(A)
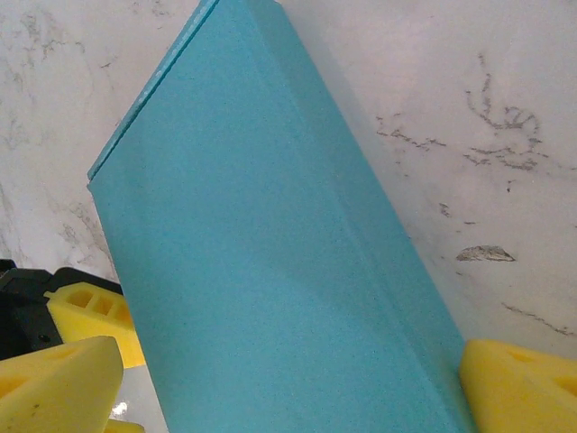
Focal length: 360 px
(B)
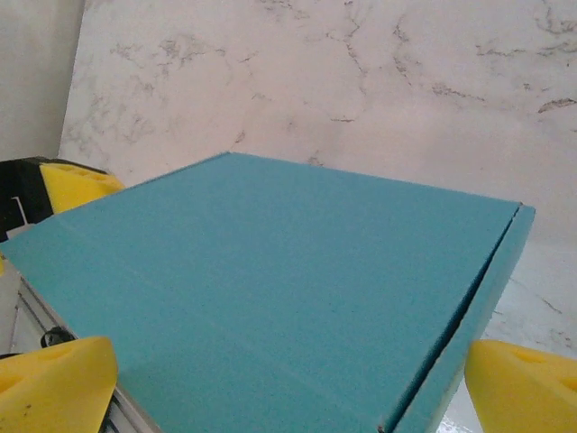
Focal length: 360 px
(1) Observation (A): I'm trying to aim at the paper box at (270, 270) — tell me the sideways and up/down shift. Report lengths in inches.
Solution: Left: 0.2 inches; up: 0.4 inches
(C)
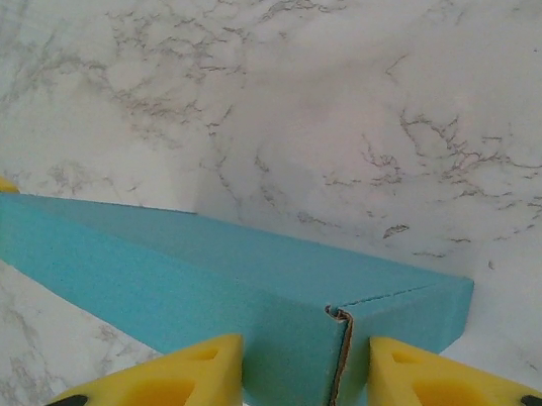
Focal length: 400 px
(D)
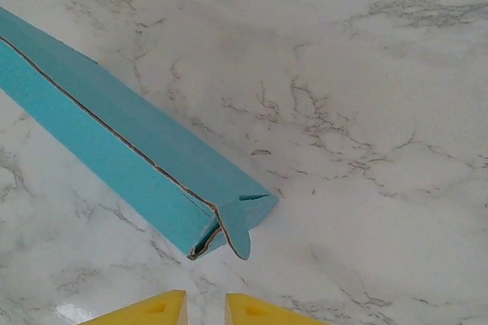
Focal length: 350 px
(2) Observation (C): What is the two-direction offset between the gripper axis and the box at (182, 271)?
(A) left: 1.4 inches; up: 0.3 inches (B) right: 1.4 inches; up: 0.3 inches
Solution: A
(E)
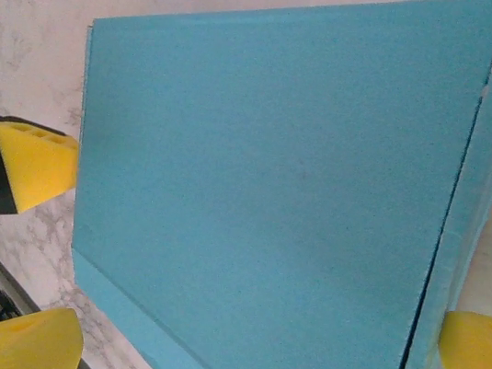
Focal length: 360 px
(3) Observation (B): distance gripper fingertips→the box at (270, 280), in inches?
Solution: 1.1 inches
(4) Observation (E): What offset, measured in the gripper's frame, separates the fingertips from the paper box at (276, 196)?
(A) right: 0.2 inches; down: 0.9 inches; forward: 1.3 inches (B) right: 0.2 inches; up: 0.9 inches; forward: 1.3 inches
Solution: B
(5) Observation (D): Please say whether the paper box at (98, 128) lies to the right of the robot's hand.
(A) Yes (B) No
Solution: B
